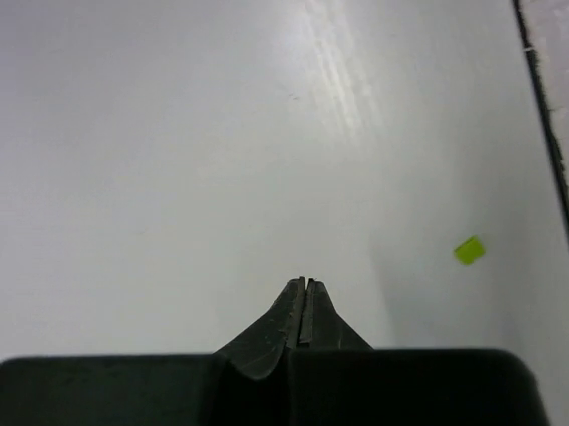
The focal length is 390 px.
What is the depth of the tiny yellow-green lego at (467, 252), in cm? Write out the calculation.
Physical span ≈ 1.7 cm
Edge pixels: (458, 259), (481, 242)
Span in pixels = √((481 - 458)² + (259 - 242)²) = 29 px
Depth = focal length · physical span / span in pixels = 390 · 1.7 / 29 = 22.9 cm
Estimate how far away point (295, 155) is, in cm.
24.6
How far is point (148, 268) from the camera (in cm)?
29.1
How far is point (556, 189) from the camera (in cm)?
21.9
